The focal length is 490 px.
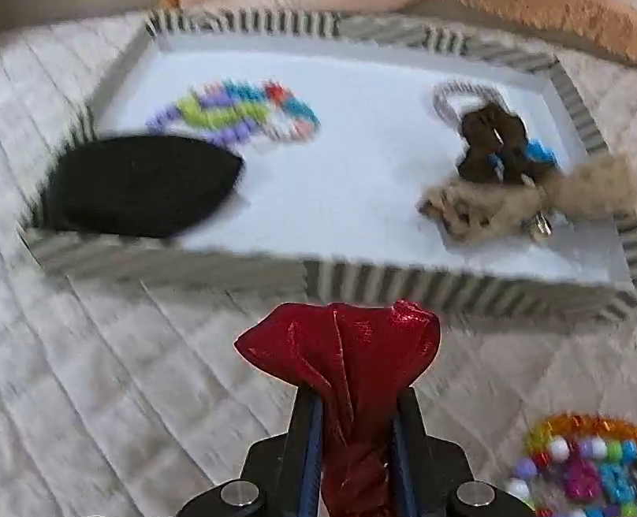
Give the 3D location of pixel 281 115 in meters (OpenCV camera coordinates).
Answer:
(-0.026, -0.095, 0.314)

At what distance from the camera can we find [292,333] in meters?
0.12

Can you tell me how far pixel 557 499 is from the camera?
0.17m

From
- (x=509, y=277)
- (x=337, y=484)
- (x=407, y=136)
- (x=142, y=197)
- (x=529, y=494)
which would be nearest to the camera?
(x=337, y=484)

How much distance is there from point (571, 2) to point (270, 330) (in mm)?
462

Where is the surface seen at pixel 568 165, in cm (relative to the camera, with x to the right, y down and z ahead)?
(17.5, -6.9, 30.7)

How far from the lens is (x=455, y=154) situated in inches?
11.91

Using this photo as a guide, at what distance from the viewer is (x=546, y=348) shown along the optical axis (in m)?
0.23

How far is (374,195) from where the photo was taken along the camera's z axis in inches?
10.88

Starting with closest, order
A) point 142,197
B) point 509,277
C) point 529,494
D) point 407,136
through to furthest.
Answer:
point 529,494 → point 509,277 → point 142,197 → point 407,136

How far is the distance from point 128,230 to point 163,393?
8.0cm

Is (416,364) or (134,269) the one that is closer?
(416,364)

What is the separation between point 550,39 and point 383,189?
1.036 ft

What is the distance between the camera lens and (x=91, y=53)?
1.232 ft

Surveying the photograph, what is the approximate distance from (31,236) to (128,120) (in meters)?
0.13

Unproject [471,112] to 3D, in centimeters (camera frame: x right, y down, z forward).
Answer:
(8.4, -8.3, 25.4)

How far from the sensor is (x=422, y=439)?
3.57 inches

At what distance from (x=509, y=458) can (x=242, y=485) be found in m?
0.16

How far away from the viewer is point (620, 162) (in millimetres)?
235

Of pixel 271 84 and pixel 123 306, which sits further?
pixel 271 84

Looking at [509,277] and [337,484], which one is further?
[509,277]

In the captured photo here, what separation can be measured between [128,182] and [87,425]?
0.12 metres

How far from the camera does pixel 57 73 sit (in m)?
0.36
